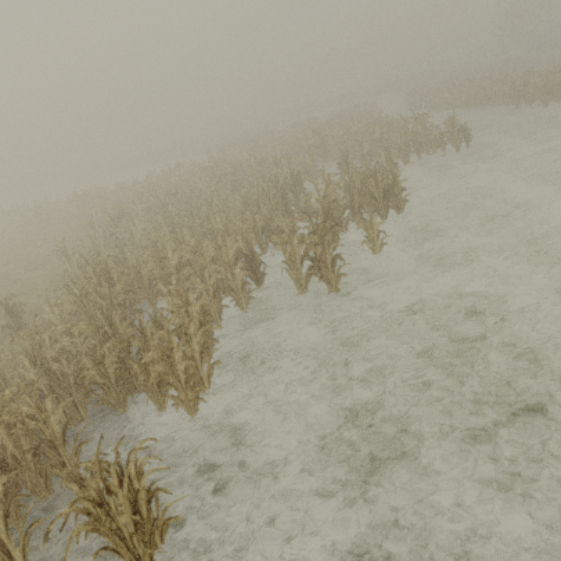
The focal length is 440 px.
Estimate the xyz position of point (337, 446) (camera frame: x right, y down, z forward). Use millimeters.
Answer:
(839, 2301, 6457)

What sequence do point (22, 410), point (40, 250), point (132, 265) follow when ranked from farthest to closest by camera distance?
1. point (40, 250)
2. point (132, 265)
3. point (22, 410)

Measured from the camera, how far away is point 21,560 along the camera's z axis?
20.2 ft

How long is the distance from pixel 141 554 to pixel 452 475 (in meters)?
3.56

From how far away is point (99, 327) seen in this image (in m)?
8.53

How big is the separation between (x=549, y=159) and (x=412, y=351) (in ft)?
37.7

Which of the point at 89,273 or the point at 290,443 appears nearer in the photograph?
the point at 290,443

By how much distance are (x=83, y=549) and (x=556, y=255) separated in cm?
972

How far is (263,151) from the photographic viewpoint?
29.9 meters

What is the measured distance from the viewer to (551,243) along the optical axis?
9586 millimetres

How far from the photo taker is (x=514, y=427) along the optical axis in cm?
574

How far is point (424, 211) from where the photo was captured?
13.7m

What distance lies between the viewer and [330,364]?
818 centimetres

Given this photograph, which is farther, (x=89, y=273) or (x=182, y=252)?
(x=182, y=252)

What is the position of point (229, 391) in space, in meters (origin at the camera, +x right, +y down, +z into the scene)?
(-0.86, 1.93, 8.38)

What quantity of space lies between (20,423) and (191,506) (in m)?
2.62

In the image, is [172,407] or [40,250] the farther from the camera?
[40,250]

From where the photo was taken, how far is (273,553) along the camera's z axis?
5.40 metres

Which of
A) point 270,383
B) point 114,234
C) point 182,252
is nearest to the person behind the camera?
point 270,383

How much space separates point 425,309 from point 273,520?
191 inches

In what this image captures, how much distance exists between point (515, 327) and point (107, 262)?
31.8ft

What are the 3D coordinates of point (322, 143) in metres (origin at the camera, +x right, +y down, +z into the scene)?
(2.45, -7.97, 24.77)
